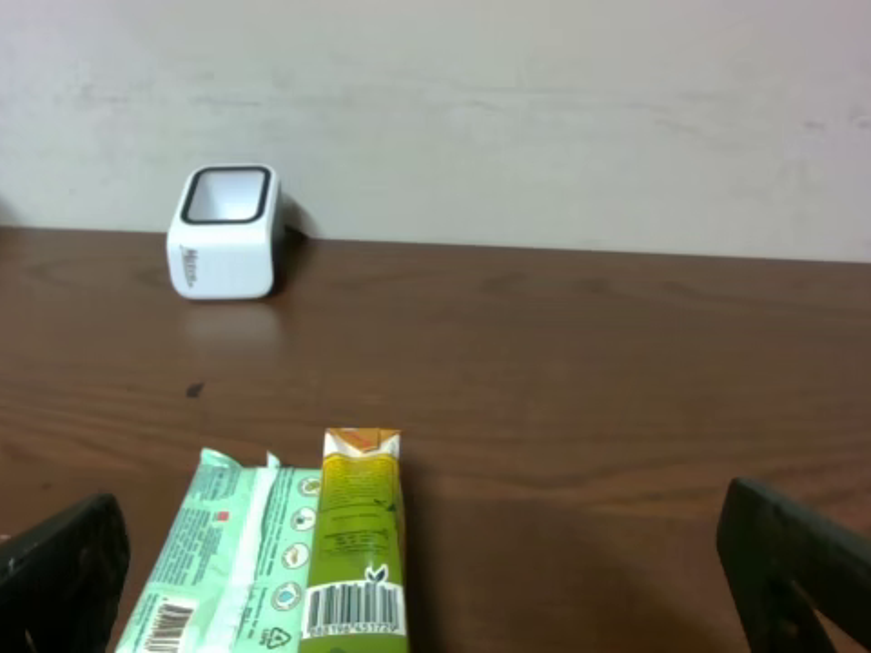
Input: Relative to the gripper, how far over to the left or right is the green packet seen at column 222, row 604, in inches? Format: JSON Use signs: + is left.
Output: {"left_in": 3.1}
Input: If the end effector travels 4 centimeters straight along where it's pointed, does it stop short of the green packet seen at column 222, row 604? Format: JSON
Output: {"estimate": true}
